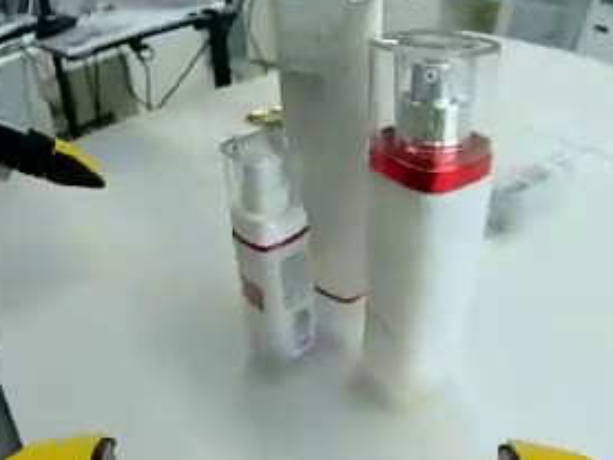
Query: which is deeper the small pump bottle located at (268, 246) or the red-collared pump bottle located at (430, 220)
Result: small pump bottle
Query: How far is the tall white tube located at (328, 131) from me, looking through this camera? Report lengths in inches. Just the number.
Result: 7.6
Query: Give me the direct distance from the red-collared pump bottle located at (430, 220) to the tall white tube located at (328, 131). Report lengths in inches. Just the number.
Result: 2.5
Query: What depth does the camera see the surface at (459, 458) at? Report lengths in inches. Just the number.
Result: 7.4
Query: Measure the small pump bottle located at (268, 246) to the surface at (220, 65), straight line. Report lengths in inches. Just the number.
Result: 30.9
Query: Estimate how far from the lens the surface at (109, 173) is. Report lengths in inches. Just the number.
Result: 18.8
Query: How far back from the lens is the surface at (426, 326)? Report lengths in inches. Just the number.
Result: 7.3
